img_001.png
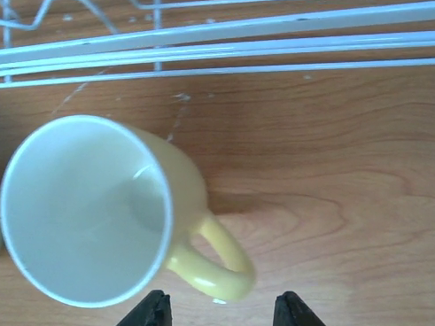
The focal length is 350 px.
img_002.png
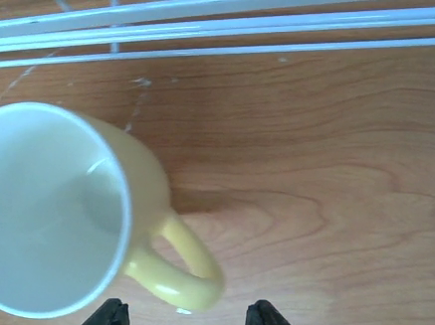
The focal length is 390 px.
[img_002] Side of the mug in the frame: left.
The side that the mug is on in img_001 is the left.
